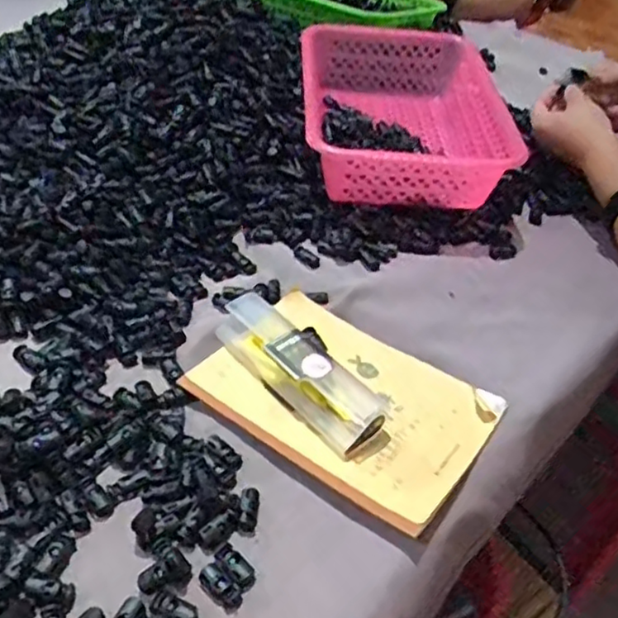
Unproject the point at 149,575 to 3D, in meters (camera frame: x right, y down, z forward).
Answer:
(-0.095, 0.158, 0.391)

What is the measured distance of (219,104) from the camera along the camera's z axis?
0.699 meters

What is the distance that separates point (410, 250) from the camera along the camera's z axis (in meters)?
0.658

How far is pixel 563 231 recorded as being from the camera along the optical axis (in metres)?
0.720

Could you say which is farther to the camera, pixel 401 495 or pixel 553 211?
pixel 553 211

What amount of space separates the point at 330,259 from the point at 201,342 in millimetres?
155

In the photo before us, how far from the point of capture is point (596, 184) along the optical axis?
28.24 inches

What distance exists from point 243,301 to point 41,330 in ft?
0.545

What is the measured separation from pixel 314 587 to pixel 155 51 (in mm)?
587

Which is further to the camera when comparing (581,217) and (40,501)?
(581,217)

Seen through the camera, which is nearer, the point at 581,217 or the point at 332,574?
the point at 332,574

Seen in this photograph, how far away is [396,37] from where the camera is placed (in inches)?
31.65

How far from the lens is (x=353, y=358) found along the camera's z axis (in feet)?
1.770

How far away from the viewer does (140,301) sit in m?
0.557

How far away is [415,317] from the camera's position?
0.575 m

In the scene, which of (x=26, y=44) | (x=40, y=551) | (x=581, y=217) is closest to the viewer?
(x=40, y=551)

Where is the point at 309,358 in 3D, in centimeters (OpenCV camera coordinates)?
(0.0, 3.7, 48.4)

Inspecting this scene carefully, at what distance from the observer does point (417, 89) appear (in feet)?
2.785

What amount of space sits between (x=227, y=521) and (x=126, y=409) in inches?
4.47

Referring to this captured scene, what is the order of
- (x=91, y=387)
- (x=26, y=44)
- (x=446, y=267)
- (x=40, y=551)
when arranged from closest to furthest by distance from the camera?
1. (x=40, y=551)
2. (x=91, y=387)
3. (x=446, y=267)
4. (x=26, y=44)

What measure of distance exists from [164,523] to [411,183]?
0.396 m

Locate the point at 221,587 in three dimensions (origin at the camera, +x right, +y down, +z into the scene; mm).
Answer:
(-52, 164, 389)

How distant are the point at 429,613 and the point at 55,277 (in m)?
0.392
